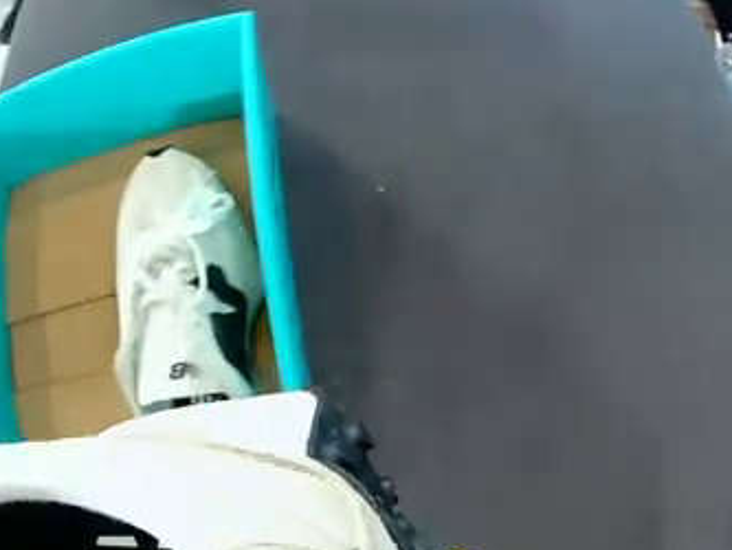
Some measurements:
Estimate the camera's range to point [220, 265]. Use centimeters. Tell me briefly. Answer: The picture puts point [220, 265] at a depth of 32.1 cm.
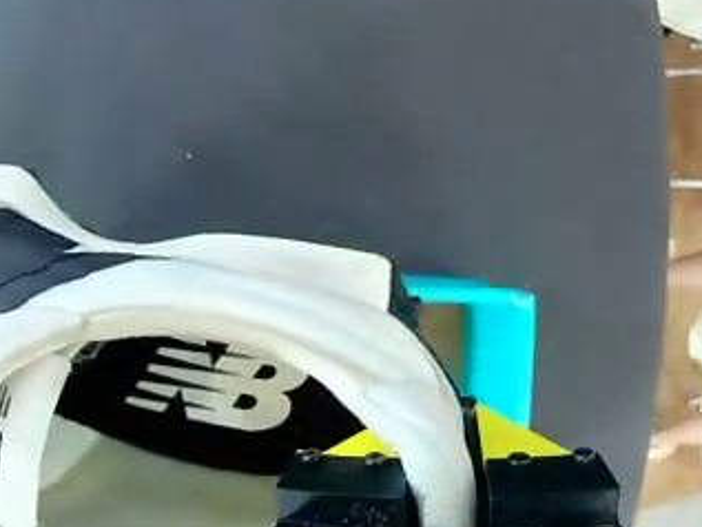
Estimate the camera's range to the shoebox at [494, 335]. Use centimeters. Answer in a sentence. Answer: The picture puts the shoebox at [494, 335] at a depth of 32.8 cm.
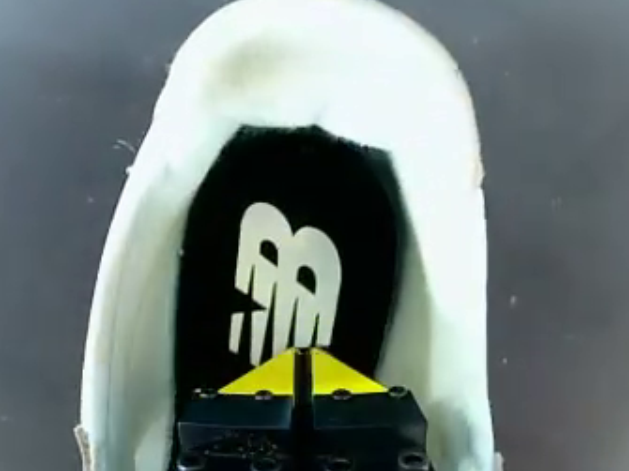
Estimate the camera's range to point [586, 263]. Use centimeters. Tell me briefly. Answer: The picture puts point [586, 263] at a depth of 17.3 cm.
